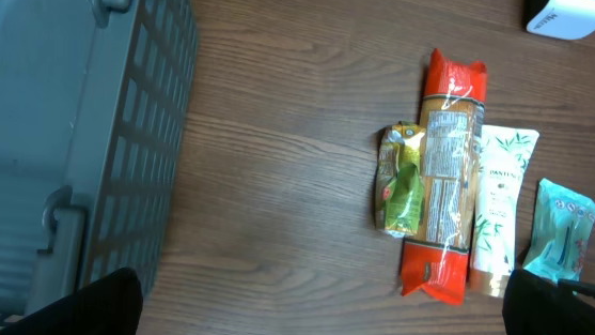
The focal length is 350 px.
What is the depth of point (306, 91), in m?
0.446
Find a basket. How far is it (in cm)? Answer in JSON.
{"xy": [46, 60], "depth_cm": 39.5}
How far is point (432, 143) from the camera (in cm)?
42.2
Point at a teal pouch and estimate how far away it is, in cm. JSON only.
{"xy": [566, 211], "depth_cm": 43.9}
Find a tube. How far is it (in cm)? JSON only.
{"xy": [506, 143], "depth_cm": 44.0}
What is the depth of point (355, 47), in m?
0.458
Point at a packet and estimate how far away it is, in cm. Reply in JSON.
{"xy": [397, 179], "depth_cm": 39.7}
